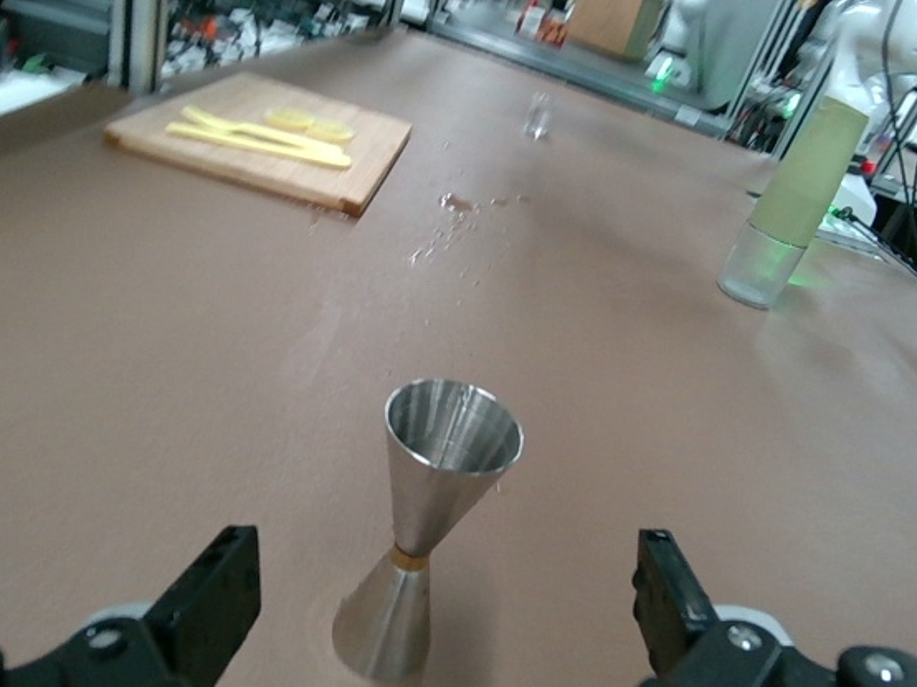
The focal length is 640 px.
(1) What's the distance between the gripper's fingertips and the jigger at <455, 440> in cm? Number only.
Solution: 6.8
